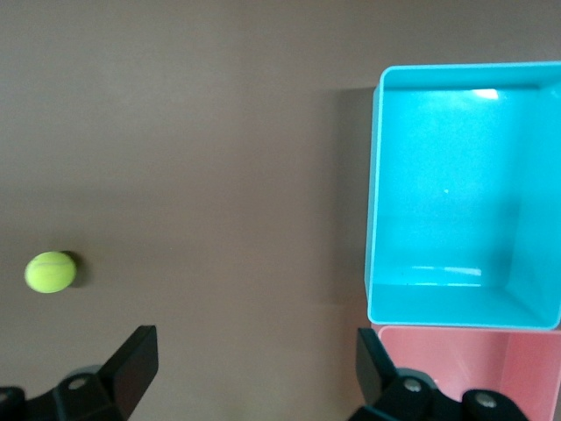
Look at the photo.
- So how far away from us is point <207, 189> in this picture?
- It's about 52.2 cm away.
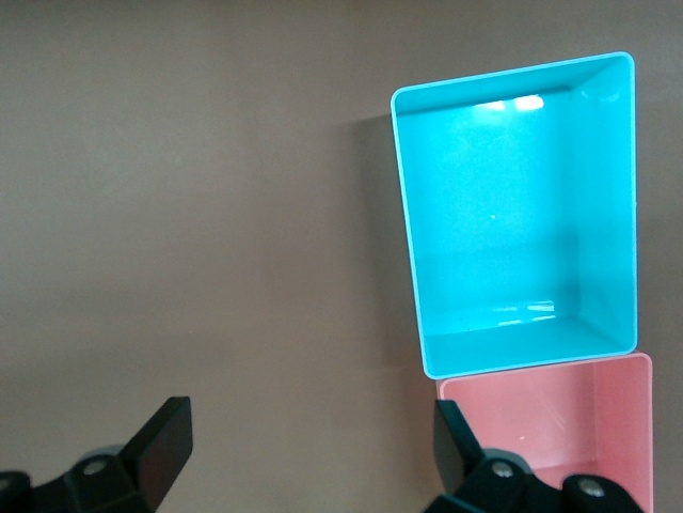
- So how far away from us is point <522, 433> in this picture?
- It's about 58.8 cm away.
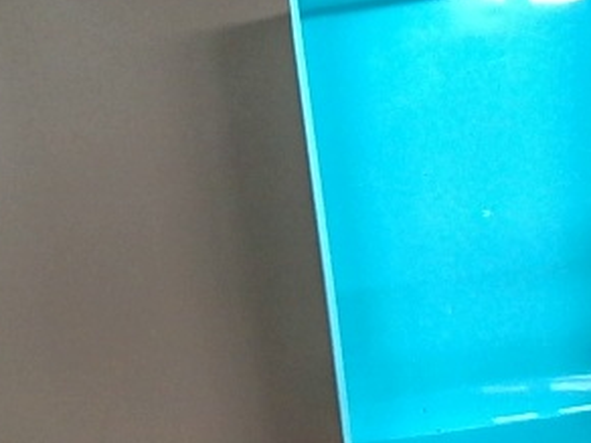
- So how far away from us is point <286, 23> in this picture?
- It's about 51.1 cm away.
